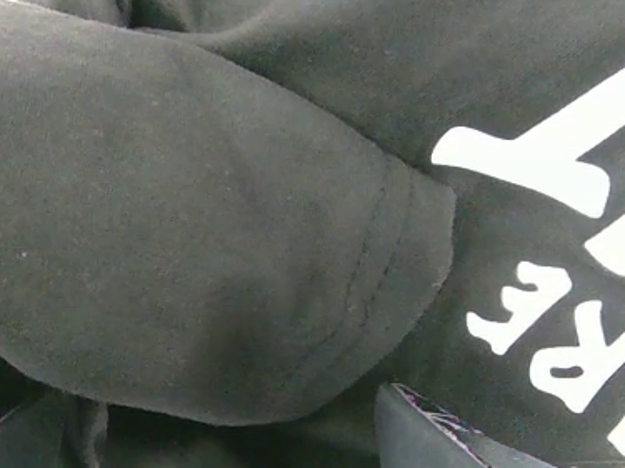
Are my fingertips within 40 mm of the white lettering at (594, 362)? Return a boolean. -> False
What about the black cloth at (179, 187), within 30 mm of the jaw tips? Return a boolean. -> False
